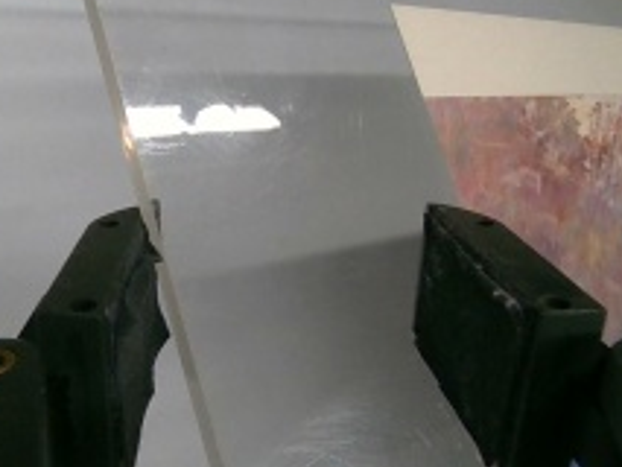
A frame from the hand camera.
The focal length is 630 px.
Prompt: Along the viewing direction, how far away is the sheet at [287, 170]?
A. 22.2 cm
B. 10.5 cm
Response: A

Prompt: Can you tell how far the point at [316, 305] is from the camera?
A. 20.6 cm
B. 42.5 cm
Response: A

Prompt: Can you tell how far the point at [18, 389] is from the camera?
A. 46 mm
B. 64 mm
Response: B

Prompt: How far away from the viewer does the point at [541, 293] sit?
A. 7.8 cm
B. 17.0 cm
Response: A

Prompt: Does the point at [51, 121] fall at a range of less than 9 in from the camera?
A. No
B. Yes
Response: B

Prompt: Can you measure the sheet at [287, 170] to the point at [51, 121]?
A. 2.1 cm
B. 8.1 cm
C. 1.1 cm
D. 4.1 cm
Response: B

